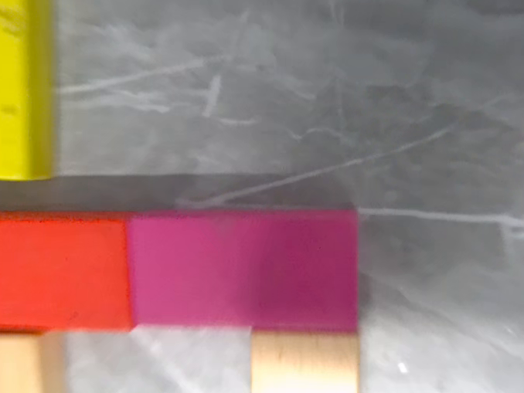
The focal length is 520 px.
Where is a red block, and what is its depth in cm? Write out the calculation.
Pixel: (18, 269)
Opposite edges: (28, 214), (28, 329)
Apparent size = 329 - 214 = 115 px
Physical size ≈ 3.0 cm
Distance = focal length · physical size / apparent size = 520 · 3.0 / 115 = 13.6 cm
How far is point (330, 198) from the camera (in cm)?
14.5
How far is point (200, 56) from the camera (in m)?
0.144
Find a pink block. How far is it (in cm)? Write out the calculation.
Pixel: (260, 269)
Opposite edges: (130, 271), (357, 271)
Apparent size = 357 - 130 = 227 px
Physical size ≈ 6.0 cm
Distance = focal length · physical size / apparent size = 520 · 6.0 / 227 = 13.7 cm
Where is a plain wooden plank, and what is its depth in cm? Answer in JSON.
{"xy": [307, 366], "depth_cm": 13.8}
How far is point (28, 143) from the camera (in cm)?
14.0
